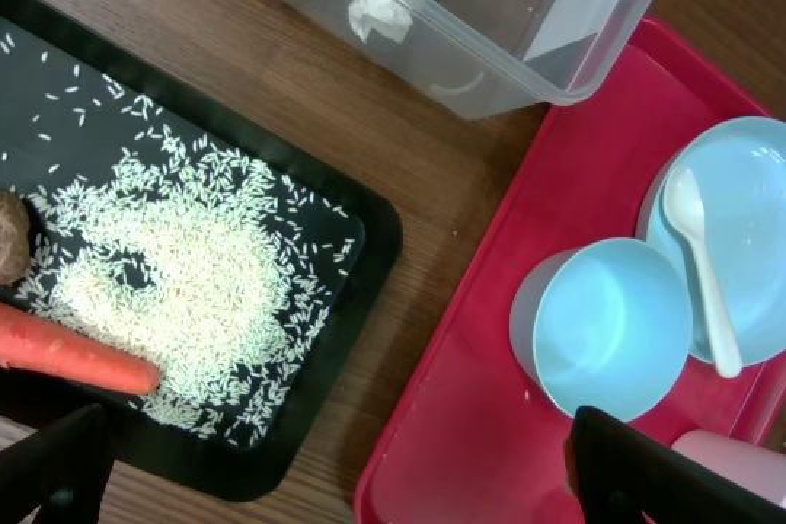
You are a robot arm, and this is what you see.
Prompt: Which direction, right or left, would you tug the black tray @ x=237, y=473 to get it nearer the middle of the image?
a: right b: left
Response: a

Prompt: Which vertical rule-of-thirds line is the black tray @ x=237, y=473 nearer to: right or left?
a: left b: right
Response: a

